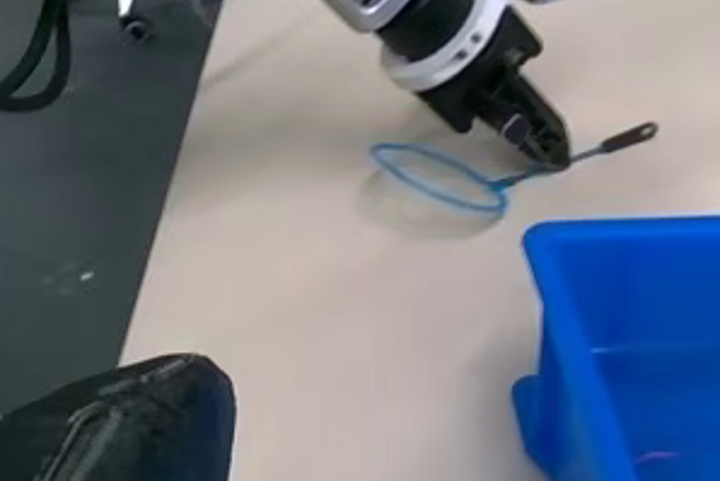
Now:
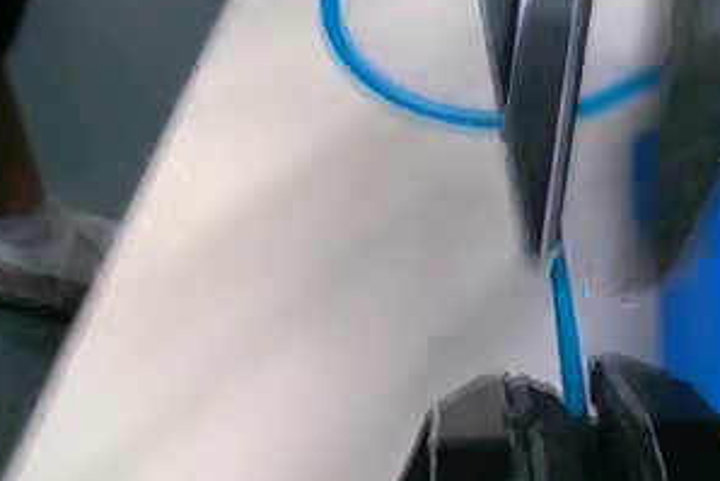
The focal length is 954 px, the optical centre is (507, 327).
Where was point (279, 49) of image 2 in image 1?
hidden
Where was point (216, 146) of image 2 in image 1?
hidden
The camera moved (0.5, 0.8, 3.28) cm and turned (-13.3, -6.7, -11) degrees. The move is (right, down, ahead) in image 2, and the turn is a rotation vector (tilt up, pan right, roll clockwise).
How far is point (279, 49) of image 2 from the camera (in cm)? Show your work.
Match in image 1: hidden, so can't triangulate
Depth by eye ≈ 33.8 cm
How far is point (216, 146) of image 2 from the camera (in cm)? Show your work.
Match in image 1: hidden, so can't triangulate
Depth by eye ≈ 30.8 cm
